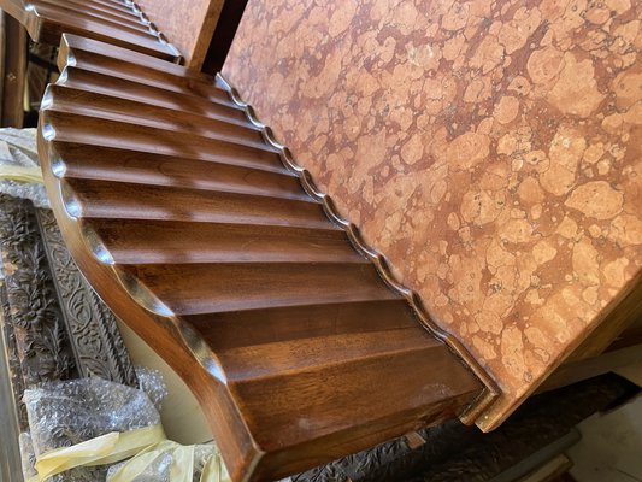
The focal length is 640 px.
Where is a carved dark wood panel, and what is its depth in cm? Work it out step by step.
Position in the image: (84, 313)
Edge pixels: (37, 210), (119, 382)
Apparent size = sqrt((119 - 37)^2 + (382 - 210)^2) = 191 px
Physical size: about 35.0 cm
Distance = focal length * physical size / apparent size = 640 * 35.0 / 191 = 117.3 cm
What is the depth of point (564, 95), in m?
0.807
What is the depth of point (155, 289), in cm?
73.2
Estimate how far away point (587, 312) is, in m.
0.766
